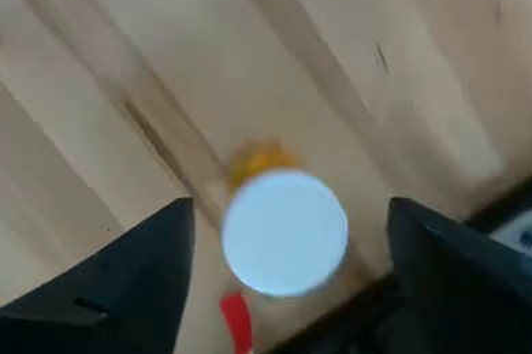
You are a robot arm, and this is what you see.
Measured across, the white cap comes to 0.04 metres.
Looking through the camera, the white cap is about 0.16 metres away.
